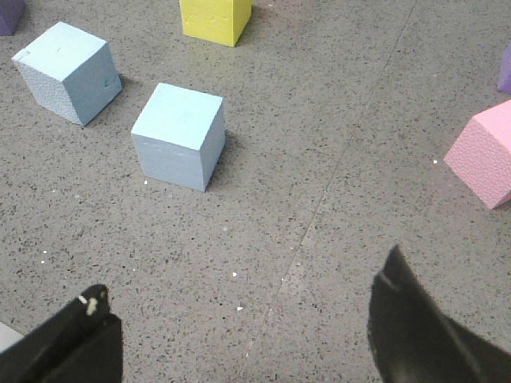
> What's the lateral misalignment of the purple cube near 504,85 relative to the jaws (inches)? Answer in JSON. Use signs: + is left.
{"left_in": -10.6}
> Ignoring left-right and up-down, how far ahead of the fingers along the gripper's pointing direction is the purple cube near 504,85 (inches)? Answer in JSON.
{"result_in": 13.7}
